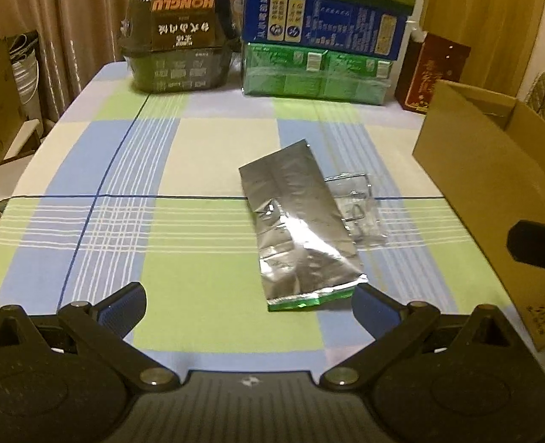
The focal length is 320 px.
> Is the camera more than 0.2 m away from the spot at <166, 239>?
yes
